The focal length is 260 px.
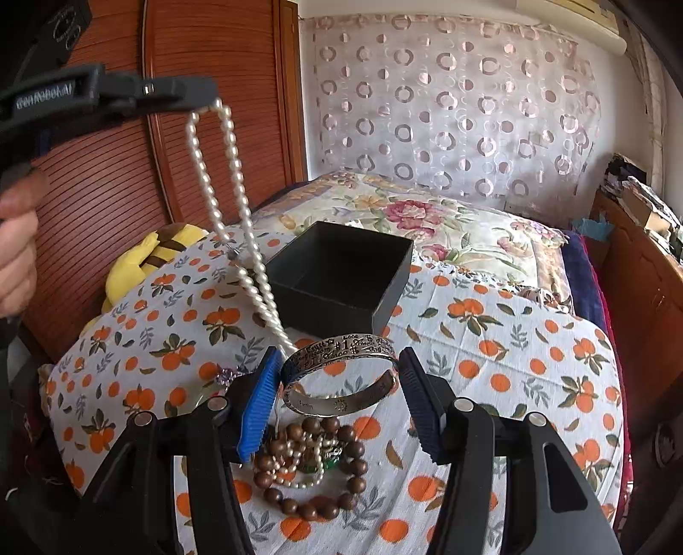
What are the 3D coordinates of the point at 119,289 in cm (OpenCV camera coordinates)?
(-47.9, 0.4, 42.0)

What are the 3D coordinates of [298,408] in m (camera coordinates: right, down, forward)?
(-0.024, 0.068, 0.136)

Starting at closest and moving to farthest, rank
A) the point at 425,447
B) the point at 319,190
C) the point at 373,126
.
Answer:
the point at 425,447 < the point at 319,190 < the point at 373,126

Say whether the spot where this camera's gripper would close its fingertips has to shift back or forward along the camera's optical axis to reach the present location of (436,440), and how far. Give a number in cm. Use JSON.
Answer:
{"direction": "back", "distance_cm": 6.4}

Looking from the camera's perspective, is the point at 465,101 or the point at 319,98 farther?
the point at 319,98

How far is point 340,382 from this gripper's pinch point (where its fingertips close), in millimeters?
97

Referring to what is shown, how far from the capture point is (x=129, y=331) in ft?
0.865

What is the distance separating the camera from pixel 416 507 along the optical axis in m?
0.127

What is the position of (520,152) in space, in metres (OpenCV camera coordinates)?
(1.293, -0.974, 1.367)

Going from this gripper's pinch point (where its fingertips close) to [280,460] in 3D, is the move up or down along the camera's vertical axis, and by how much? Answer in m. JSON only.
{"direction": "down", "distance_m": 0.088}

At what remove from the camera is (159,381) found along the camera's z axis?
21.2 cm

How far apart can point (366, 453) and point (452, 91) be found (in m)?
2.071

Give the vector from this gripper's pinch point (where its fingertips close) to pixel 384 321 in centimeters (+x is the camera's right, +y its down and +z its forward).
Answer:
(4.1, -0.5, 11.6)

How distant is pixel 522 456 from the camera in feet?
0.166

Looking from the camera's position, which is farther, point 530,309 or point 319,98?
point 319,98

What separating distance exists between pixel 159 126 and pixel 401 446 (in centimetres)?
101.9

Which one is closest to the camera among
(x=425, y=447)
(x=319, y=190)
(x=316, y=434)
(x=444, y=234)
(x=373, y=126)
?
(x=425, y=447)

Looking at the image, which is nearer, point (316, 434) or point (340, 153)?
point (316, 434)

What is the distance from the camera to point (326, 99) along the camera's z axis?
5.884ft

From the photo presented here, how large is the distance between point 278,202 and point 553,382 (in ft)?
3.719

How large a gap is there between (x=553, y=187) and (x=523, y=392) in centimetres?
200.3

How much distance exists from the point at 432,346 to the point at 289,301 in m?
0.142

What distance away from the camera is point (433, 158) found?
1.744 meters

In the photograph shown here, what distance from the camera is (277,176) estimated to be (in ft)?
4.128

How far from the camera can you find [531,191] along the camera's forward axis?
1.476 m

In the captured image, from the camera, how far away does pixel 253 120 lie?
38.07 inches

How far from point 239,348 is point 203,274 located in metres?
0.166
